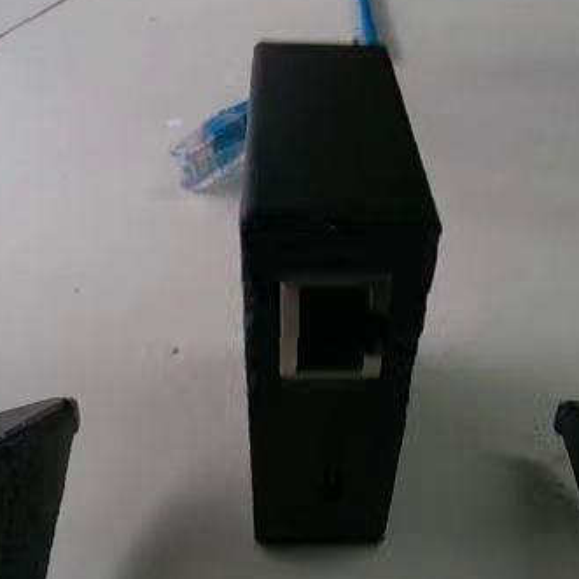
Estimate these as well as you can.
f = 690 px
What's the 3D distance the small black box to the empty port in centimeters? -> 1.7 centimeters
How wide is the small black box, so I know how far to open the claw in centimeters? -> 2.0 centimeters
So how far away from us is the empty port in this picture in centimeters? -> 7.8 centimeters
